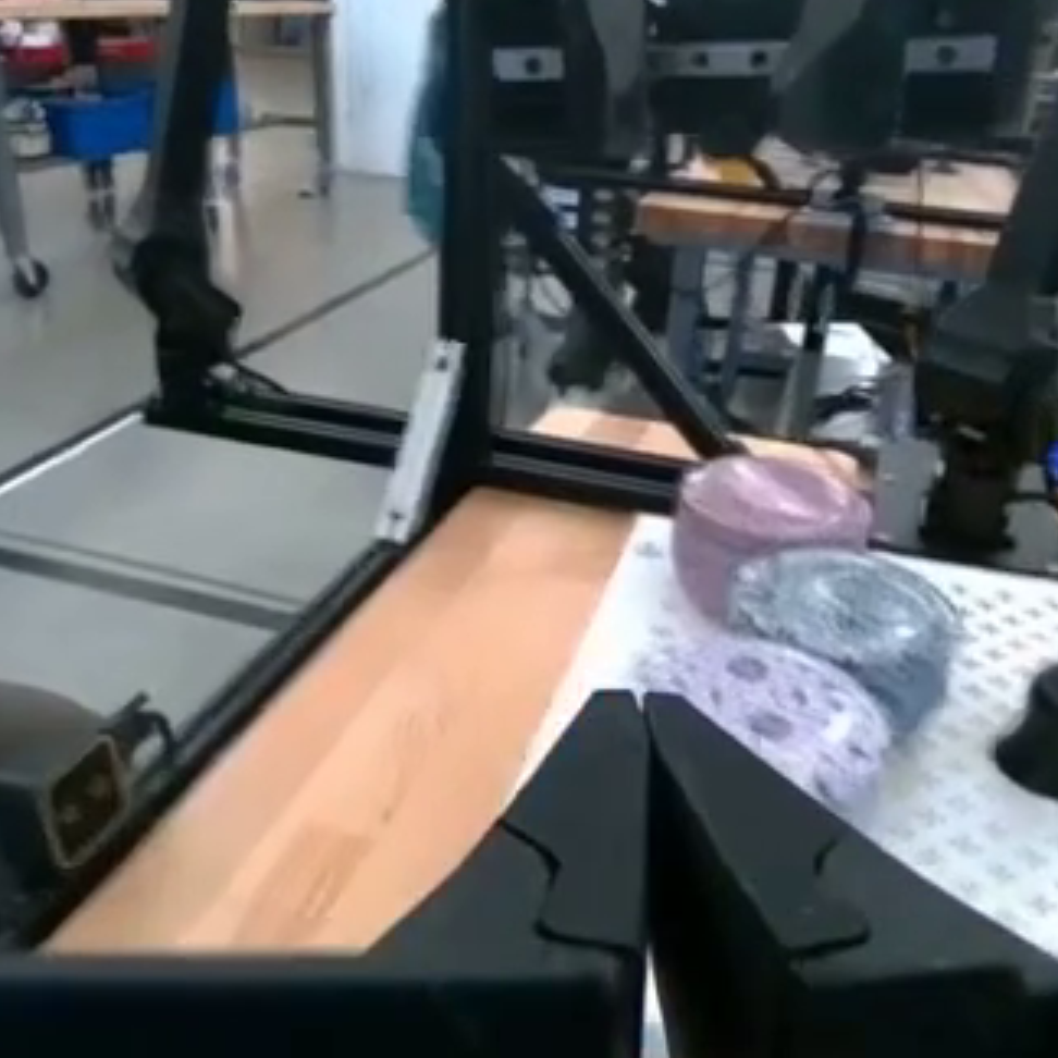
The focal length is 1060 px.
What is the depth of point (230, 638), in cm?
204.3
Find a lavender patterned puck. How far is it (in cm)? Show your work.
Location: (795, 710)
Edges: (680, 640), (879, 766)
Size in pixels = sqrt((879 - 680)^2 + (766 - 640)^2) = 236 px
Physical size: about 5.6 cm
Depth = focal length * physical size / size in pixels = 1060 * 5.6 / 236 = 25.2 cm
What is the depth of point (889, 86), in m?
0.343
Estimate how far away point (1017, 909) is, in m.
0.244
